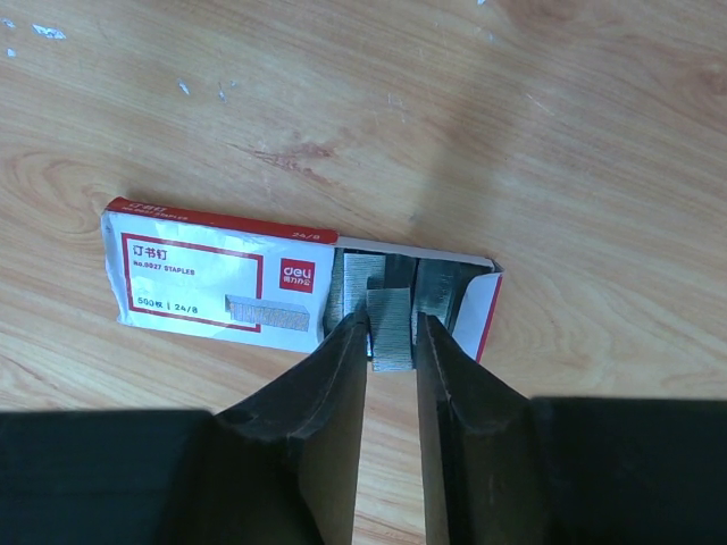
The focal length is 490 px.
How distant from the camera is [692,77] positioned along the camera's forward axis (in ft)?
0.391

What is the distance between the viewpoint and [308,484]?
0.201 feet

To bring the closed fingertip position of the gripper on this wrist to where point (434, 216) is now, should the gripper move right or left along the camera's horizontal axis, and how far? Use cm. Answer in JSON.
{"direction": "right", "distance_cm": 1.9}

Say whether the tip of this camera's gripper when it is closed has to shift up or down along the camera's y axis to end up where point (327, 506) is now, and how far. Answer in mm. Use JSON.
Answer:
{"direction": "down", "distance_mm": 20}

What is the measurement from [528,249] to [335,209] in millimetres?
59

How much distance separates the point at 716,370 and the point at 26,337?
0.792 feet

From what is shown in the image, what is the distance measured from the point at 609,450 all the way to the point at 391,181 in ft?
0.383

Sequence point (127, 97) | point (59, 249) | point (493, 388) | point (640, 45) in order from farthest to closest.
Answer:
point (59, 249) → point (127, 97) → point (640, 45) → point (493, 388)

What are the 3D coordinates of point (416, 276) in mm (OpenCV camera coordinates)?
(16, 1, 145)

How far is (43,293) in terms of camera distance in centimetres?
17.4

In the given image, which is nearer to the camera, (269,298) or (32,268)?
(269,298)

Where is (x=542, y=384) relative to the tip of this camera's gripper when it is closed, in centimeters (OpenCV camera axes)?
(5.9, 2.1, 1.5)

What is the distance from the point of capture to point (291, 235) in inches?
5.65

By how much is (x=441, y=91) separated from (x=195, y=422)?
11.5 cm

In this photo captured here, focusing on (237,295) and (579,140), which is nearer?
(579,140)

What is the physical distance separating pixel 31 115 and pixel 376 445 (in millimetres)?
156

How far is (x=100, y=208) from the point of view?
157mm

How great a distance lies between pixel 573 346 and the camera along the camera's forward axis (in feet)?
0.514

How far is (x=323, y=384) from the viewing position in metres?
0.092

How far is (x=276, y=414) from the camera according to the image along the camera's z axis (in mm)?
75

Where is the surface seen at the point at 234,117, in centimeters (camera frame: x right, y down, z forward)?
(-3.6, -4.4, 13.9)

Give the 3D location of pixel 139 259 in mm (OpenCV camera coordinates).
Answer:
(-67, -4, 149)

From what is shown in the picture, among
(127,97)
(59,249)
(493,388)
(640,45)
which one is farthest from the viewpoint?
(59,249)

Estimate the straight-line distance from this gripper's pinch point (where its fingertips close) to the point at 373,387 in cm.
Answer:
3.4

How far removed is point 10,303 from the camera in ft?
0.581

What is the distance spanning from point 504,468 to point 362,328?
0.096 metres
